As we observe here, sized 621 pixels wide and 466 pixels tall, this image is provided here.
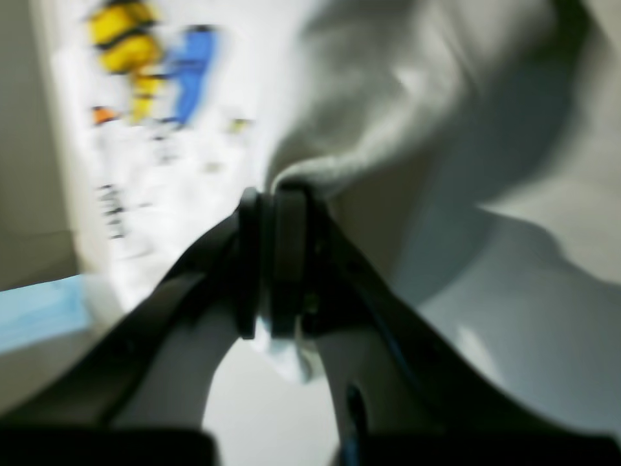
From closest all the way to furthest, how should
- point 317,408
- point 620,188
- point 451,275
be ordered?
point 620,188 → point 451,275 → point 317,408

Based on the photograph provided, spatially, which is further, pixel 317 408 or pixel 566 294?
pixel 317 408

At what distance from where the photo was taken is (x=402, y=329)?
0.224 ft

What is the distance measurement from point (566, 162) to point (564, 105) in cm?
1.7

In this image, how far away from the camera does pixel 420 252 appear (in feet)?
0.509

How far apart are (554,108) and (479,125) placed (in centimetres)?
2.2

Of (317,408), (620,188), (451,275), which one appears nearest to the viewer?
(620,188)

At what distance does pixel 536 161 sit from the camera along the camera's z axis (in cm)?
12.1

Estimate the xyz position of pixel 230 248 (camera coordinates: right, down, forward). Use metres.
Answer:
(-0.021, 0.004, 0.092)

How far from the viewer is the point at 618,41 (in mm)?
103

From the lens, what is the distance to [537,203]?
4.87 inches

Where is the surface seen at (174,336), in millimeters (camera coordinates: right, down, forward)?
(-26, 20, 65)

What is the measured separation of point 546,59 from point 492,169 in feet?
0.118

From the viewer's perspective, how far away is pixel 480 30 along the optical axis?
0.382ft

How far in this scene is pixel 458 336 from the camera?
0.492 feet

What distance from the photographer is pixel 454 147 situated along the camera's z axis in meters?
0.137

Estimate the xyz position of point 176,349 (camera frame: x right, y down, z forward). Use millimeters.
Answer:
(-26, 23, 66)

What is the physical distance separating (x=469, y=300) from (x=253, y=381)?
195 millimetres

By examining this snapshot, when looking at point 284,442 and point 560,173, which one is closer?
point 560,173

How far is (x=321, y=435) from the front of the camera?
0.740 feet

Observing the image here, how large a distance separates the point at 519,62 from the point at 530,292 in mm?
78

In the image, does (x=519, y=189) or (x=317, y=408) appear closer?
(x=519, y=189)
